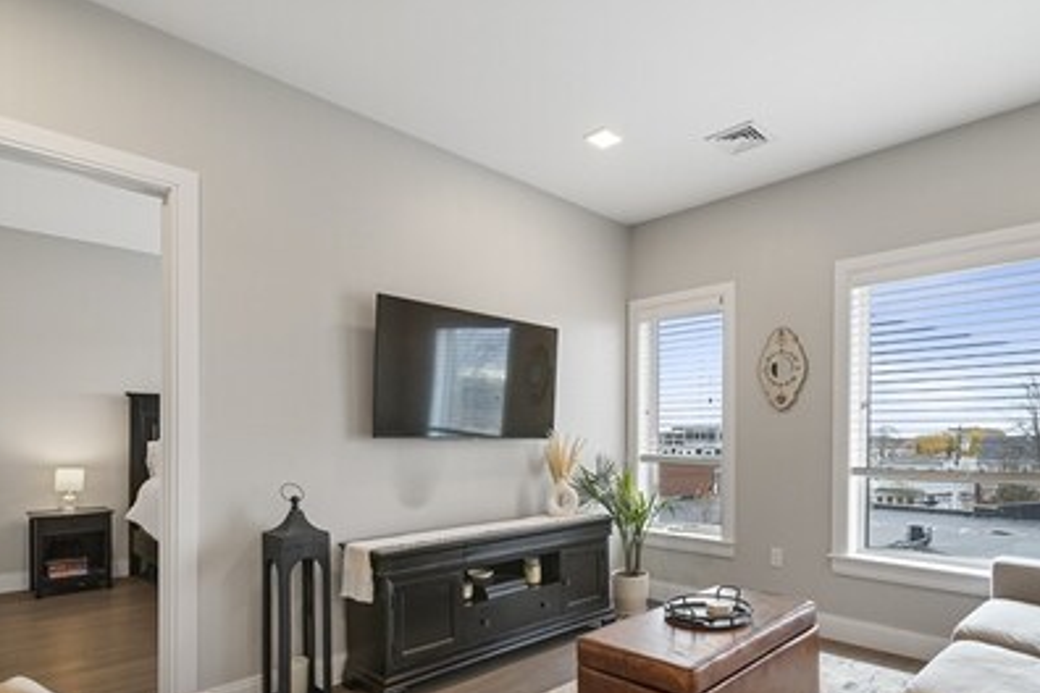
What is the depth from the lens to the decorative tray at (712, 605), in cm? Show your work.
Edges: (664, 618), (751, 603)
Real size parallel to the image plane ~ 34.2 cm
Size in pixels = sqrt((751 - 664)**2 + (618 - 603)**2) = 88 px
Focal length ~ 630 px
Distance from the camera = focal length * real size / size in pixels = 630 * 34.2 / 88 = 244.8 cm
